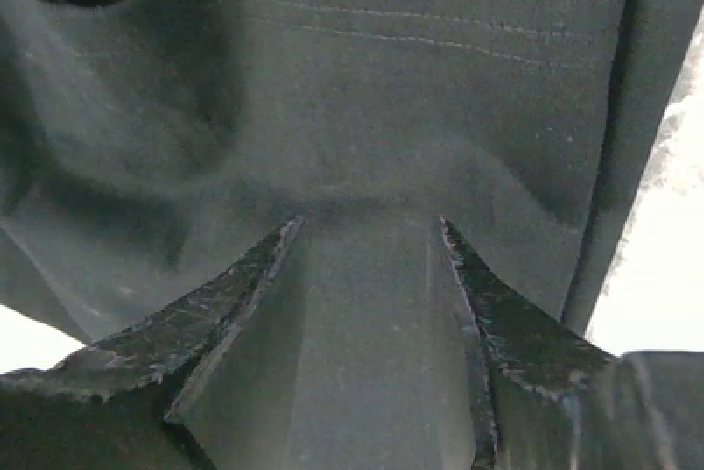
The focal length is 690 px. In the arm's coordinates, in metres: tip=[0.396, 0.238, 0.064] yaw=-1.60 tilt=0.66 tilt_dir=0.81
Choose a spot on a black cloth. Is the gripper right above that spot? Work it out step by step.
Black cloth: at (370, 81)
Going straight down, the gripper lands at: (445, 161)
Error right in the picture ≈ -0.022 m
Error up in the picture ≈ 0.019 m
Picture right, in the arm's axes = (cos(yaw), sin(yaw)) = (cos(-1.60), sin(-1.60)) = (-0.029, -1.000)
Picture up, in the arm's axes = (-sin(yaw), cos(yaw)) = (1.000, -0.029)
Move = error right × picture right + error up × picture up = -0.022 × (-0.029, -1.000) + 0.019 × (1.000, -0.029) = (0.020, 0.021) m
Goal = tip + move = (0.396, 0.238) + (0.020, 0.021) = (0.416, 0.259) m
Length of the move = √(0.020² + 0.021²) = 0.029 m
Lined up (within 0.02 m)? 0.029 ≥ 0.02, so no
